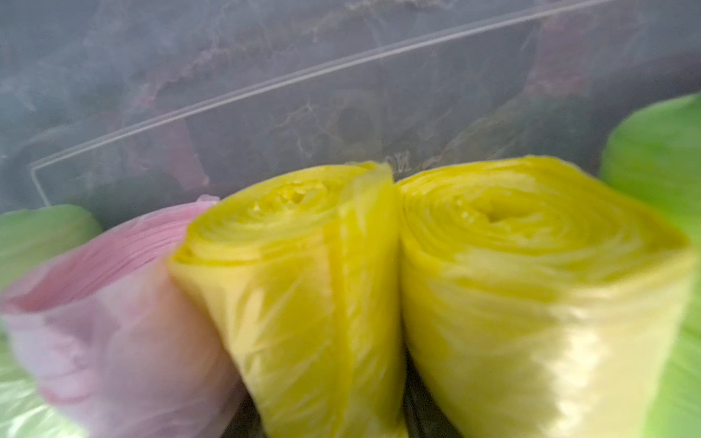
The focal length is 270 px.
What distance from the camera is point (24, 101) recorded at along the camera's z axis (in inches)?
3.21

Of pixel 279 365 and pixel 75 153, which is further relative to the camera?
pixel 75 153

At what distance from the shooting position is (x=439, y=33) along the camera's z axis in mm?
78

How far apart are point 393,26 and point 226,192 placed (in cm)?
7.2

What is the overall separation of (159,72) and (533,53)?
111 millimetres

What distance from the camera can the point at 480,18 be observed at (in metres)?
0.077

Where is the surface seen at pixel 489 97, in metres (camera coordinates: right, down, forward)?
(0.042, -0.035, 0.085)

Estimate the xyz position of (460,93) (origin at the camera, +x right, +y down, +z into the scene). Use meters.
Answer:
(0.033, -0.036, 0.084)

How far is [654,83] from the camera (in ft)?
0.276

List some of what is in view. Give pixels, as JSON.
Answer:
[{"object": "pink roll", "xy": [115, 337]}]

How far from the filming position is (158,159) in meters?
0.089

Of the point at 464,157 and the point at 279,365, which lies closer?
the point at 279,365

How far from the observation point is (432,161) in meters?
0.091

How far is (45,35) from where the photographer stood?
0.247ft

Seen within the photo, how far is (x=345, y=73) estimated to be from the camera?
0.081m

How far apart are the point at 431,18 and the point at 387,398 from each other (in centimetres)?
9.4

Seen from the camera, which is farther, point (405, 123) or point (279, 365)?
point (405, 123)

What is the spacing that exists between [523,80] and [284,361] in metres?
0.097
